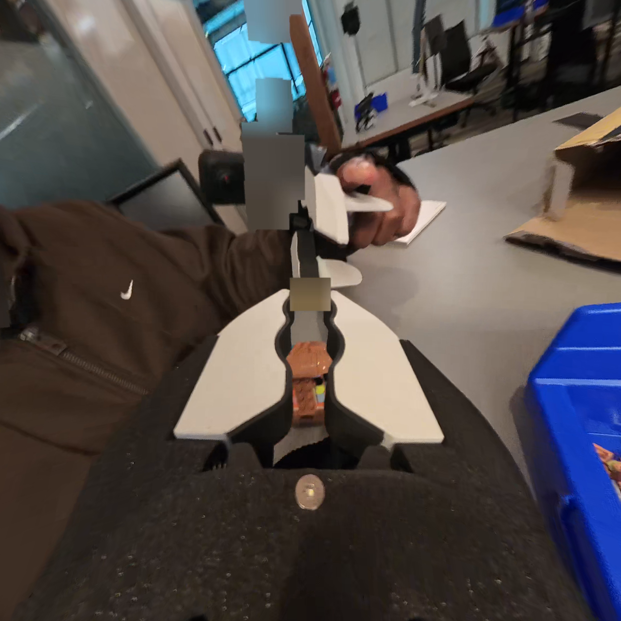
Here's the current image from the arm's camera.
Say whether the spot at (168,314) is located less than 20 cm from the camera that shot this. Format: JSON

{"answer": false}

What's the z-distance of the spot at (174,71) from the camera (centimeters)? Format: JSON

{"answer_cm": 248.4}

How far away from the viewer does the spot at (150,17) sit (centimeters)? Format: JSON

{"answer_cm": 232.6}

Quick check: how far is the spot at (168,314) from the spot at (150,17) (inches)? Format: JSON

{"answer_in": 138.4}

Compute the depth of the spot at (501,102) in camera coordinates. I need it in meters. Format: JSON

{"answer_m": 3.328}

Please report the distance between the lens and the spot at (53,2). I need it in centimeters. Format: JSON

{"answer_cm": 163.3}

